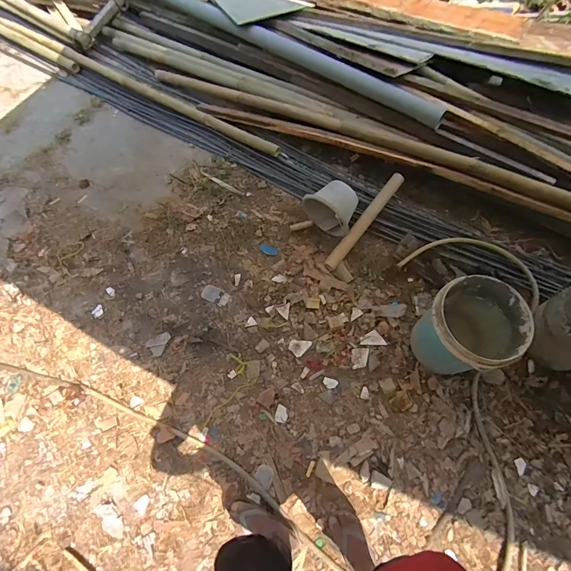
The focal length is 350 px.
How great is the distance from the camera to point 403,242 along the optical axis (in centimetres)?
168.8

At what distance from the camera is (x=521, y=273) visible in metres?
1.581

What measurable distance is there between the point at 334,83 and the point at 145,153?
3.926 ft

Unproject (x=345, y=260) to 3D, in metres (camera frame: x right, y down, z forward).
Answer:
(0.299, -0.122, 1.741)

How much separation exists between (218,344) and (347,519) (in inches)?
32.69

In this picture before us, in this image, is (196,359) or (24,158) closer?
(196,359)

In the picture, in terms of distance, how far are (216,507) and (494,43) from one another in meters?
2.720

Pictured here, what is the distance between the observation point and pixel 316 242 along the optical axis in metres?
1.792

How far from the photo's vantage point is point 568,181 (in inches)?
63.62

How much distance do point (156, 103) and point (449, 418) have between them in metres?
2.399

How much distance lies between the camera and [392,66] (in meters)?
1.827

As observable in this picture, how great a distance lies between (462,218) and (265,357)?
1227 mm

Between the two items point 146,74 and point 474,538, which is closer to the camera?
point 474,538

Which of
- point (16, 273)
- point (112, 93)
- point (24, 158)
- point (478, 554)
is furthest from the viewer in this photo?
point (112, 93)

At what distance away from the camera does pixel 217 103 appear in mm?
2186

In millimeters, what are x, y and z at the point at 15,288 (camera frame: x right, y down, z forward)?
(-1301, 16, 1690)

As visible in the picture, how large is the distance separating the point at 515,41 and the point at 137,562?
304.0 centimetres

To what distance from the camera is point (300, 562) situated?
1.222 m

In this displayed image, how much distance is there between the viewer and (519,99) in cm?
187.8

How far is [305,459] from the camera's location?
4.493 ft

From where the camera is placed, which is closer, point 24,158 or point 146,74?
point 24,158

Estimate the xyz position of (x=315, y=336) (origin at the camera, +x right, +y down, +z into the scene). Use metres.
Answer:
(0.134, 0.226, 1.567)

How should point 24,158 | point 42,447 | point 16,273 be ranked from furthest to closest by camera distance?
point 24,158, point 16,273, point 42,447
